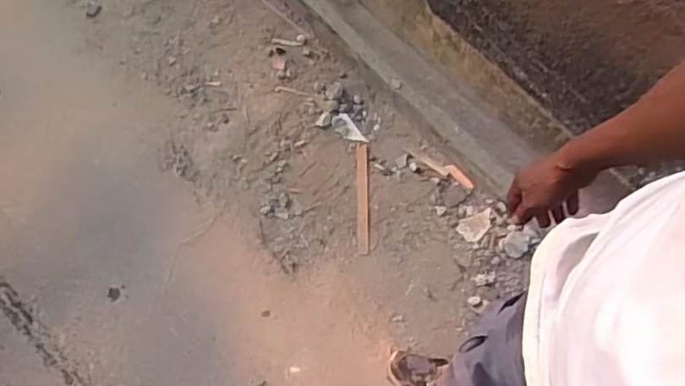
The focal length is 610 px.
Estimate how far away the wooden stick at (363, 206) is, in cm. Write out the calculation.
Edges: (361, 143), (363, 255)
True span ≈ 29.7 cm
Apparent span = sqrt((363 - 361)^2 + (255 - 143)^2) = 112 px
Depth = focal length * true span / apparent span = 610 * 29.7 / 112 = 161.8 cm
